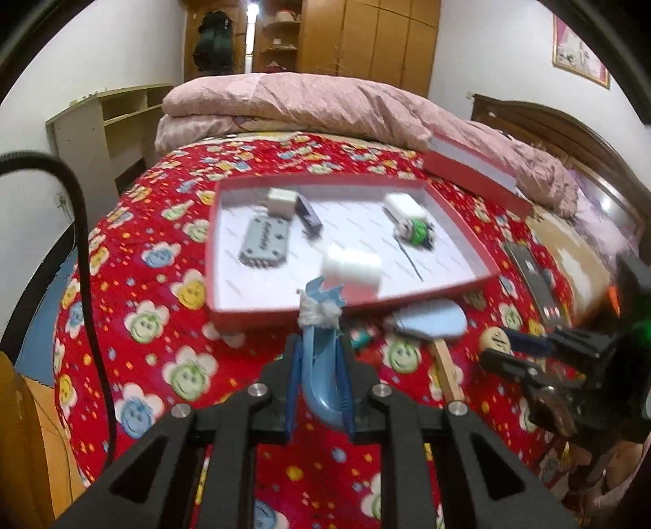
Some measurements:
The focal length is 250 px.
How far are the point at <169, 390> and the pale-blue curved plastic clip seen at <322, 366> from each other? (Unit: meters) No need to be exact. 0.11
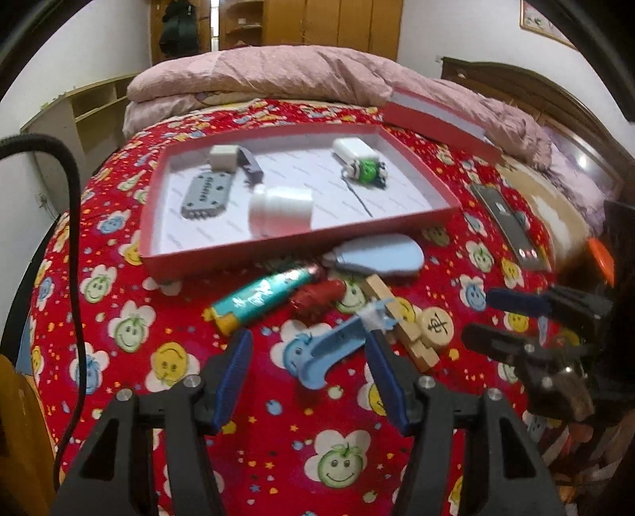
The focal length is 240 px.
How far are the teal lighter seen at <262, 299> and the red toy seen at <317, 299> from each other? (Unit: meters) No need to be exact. 0.03
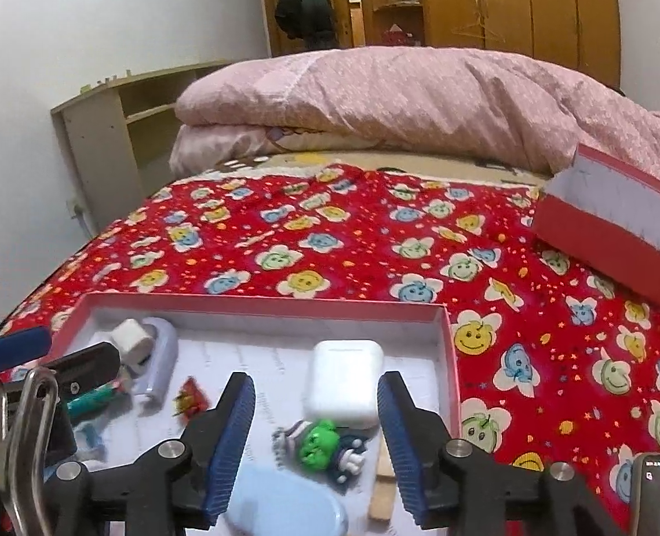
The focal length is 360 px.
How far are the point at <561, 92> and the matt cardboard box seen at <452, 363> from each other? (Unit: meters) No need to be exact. 0.67
